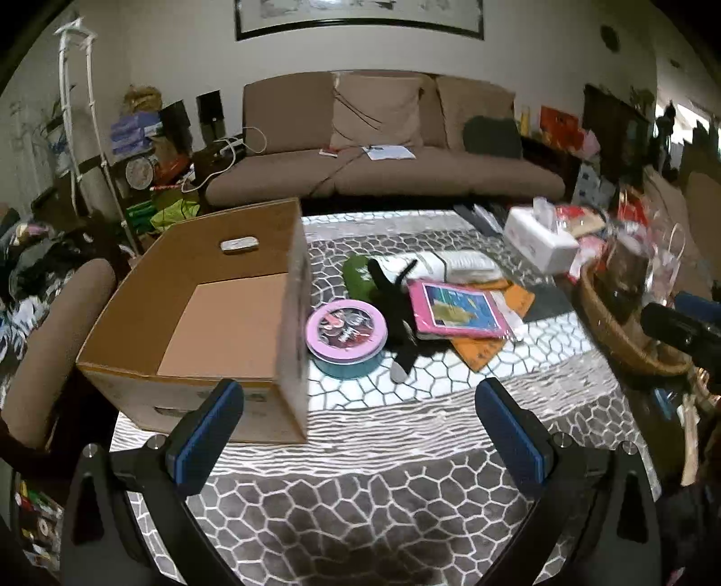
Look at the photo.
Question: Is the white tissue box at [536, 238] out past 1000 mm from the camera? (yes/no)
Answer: No.

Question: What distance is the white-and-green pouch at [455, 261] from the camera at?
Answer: Close to 458 mm.

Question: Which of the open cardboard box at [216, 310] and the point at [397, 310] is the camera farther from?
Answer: Probably the open cardboard box.

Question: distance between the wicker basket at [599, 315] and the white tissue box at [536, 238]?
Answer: They're about 216 mm apart.

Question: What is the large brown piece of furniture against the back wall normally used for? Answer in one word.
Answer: Sitting

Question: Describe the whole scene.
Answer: This is a cluttered living room seen from above a table, with gripper fingers showing at the lower edges. An open cardboard box stands on the left of the table, next to a group of items that includes a round tin and some colourful packets. Behind the table is a sofa with cushions, with a framed picture on the wall above it and piles of belongings on both sides.

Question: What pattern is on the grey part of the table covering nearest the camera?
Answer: It has white outlines forming irregular, pebble-like cells on a grey background.

